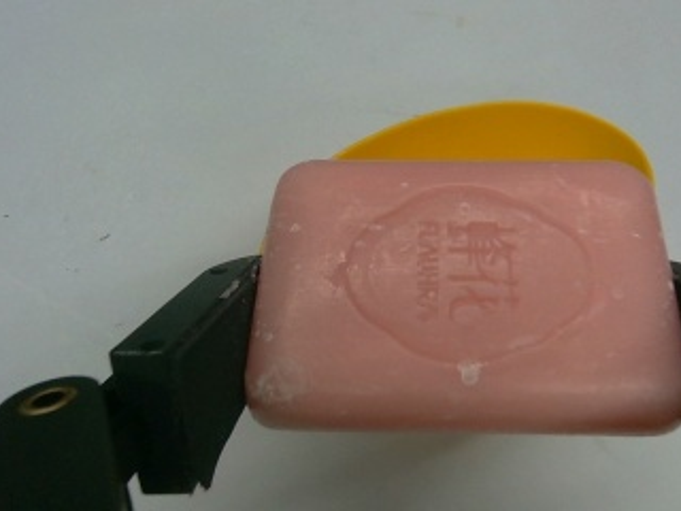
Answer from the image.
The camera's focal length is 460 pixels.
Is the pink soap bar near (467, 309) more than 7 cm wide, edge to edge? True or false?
false
